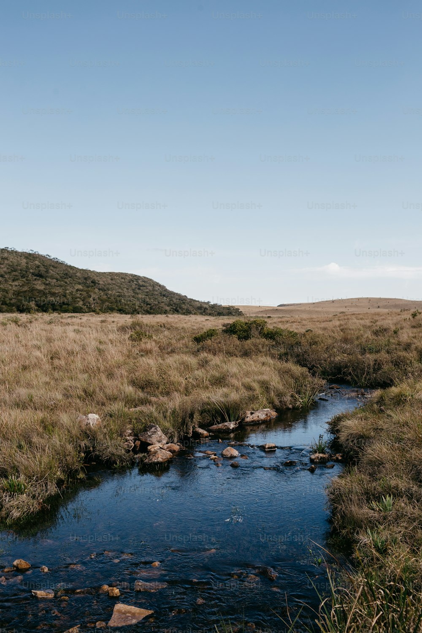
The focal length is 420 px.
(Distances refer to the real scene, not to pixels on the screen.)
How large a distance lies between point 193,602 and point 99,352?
11248 mm

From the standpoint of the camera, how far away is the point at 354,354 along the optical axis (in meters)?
15.7

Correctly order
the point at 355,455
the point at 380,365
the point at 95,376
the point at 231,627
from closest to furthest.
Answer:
the point at 231,627 < the point at 355,455 < the point at 95,376 < the point at 380,365

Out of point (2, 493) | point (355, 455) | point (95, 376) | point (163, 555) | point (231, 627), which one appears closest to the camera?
point (231, 627)

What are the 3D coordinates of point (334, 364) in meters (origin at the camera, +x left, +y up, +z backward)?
(-4.57, -1.77, -15.63)

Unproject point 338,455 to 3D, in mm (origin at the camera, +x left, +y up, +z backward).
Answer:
(-2392, -2598, -7910)

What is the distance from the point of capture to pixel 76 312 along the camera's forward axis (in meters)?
45.2

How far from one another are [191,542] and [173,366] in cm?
812

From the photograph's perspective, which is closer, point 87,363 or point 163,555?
point 163,555

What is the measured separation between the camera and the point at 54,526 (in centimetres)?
558

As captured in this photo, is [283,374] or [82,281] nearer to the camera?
[283,374]

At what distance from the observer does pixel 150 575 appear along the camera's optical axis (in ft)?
14.8

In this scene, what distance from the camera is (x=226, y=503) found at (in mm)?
6102

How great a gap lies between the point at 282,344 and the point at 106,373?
8238 millimetres

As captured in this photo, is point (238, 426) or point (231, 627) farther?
point (238, 426)

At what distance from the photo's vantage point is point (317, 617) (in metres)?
3.86

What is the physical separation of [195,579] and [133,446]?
4.11m

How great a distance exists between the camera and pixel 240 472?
23.6 feet

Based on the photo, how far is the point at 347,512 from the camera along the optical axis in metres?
5.31

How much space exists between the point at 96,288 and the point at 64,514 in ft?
194

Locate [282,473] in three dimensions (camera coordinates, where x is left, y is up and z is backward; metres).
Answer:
(-1.22, -2.67, -7.19)

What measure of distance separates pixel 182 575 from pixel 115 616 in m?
0.85

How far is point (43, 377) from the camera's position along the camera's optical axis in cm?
1138
